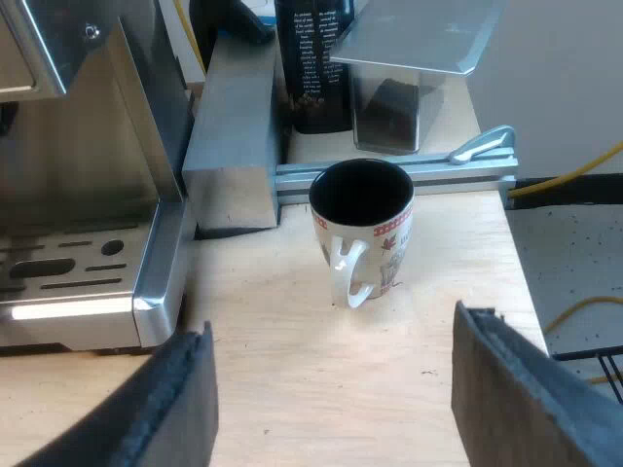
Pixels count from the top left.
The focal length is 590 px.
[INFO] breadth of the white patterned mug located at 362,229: 7.5 cm.
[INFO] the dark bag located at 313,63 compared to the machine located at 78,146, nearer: The machine.
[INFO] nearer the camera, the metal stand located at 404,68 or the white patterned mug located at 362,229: The white patterned mug.
